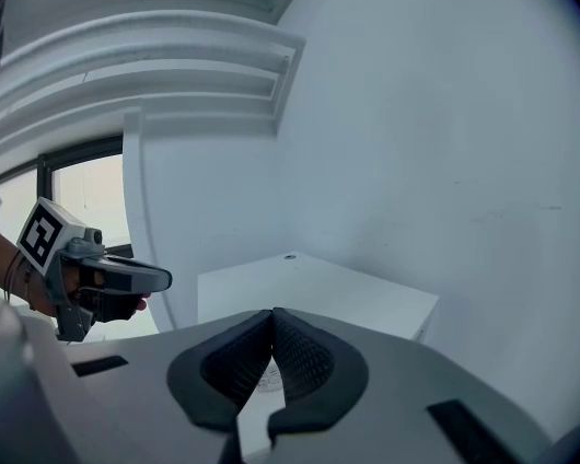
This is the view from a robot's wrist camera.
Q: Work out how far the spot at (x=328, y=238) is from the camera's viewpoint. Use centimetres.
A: 87.3 cm.
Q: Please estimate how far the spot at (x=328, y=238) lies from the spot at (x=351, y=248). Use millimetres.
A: I get 154 mm.
